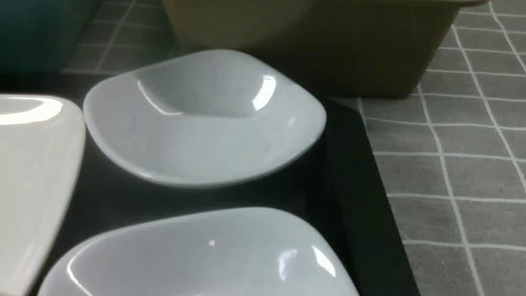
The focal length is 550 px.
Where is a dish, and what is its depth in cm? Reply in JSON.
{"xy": [202, 119], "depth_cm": 35.7}
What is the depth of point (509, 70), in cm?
45.9
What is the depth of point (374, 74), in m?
0.391
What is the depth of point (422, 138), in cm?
37.7
